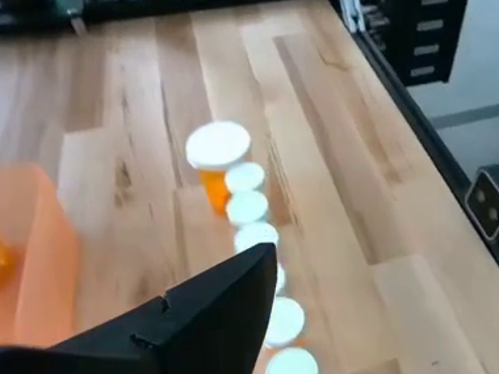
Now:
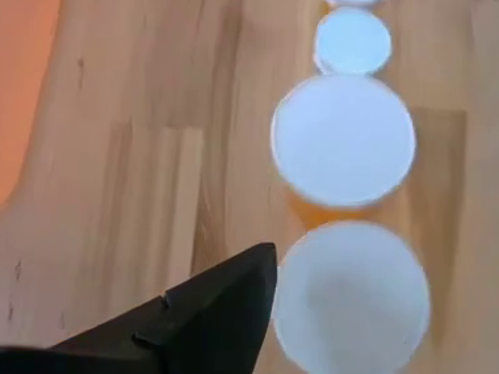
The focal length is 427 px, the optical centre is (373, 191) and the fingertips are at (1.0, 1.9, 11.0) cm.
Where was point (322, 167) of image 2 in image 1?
out of view
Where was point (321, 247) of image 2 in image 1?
out of view
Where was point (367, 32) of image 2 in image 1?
[298, 361]
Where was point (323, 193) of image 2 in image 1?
out of view
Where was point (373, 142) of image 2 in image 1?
out of view
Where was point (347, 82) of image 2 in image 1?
out of view
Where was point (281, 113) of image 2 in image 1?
out of view
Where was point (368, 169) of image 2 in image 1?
out of view
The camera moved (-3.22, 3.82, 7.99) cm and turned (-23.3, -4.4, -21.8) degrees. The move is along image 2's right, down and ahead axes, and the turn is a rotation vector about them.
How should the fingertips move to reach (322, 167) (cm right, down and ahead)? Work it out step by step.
Same point in image 1: out of view, so can't triangulate
Depth by eye ≈ 13.5 cm
Right of the camera = (x − centre x) × depth ÷ focal length = (322 − 373) × 13.5 ÷ 427 = -1.6 cm
Down from the camera = (y − centre y) × depth ÷ focal length = (167 − 191) × 13.5 ÷ 427 = -0.8 cm
Offset = (right, down, depth) − fingertips = (-1.6, -0.8, 13.5) − (1.0, 1.9, 11.0) = (-2.6, -2.7, 2.5) cm
Between the fingers? no
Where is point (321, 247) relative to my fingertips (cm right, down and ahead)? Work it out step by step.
Same point in image 1: out of view, so can't triangulate
Depth by eye ≈ 13.3 cm
Right of the camera = (x − centre x) × depth ÷ focal length = (321 − 373) × 13.3 ÷ 427 = -1.6 cm
Down from the camera = (y − centre y) × depth ÷ focal length = (247 − 191) × 13.3 ÷ 427 = 1.7 cm
Offset = (right, down, depth) − fingertips = (-1.6, 1.7, 13.3) − (1.0, 1.9, 11.0) = (-2.6, -0.2, 2.3) cm
Between the fingers? no
